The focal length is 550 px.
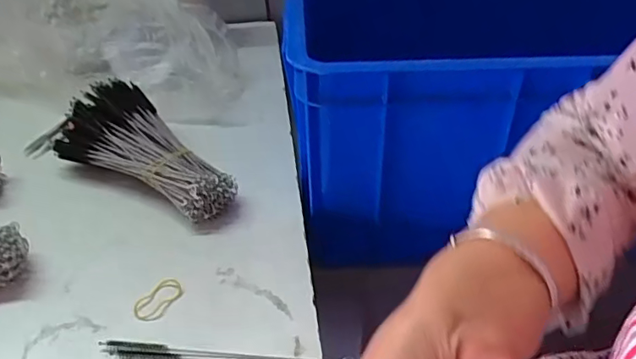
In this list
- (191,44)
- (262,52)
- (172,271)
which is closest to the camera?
(172,271)

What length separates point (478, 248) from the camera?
27.2 centimetres

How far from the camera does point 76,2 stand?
2.304ft

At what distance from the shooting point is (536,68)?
1.426 ft

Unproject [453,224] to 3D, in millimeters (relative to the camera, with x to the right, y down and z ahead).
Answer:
(140, 47, 563)

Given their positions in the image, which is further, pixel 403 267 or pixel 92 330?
pixel 403 267

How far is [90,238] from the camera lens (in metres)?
0.52

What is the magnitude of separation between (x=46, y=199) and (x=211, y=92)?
22.6cm

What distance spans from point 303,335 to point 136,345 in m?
0.13

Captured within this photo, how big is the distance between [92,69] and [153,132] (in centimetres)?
17.0

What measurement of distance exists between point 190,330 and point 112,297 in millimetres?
80

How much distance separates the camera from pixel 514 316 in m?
0.25

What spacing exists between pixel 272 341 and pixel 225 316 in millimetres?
48

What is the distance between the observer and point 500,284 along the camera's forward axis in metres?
0.25

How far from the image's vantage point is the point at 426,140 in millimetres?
488

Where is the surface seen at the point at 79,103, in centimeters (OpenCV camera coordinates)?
(-25.1, -8.0, 57.7)

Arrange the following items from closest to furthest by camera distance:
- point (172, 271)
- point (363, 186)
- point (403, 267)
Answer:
point (172, 271) → point (363, 186) → point (403, 267)

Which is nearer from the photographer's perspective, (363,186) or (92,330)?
(92,330)

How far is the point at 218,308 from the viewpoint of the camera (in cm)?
45.6

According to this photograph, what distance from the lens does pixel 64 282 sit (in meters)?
0.48

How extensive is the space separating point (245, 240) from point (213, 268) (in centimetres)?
4.1

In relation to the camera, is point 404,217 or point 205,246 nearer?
point 205,246

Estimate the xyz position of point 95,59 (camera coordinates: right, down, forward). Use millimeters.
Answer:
(-266, -143, 652)
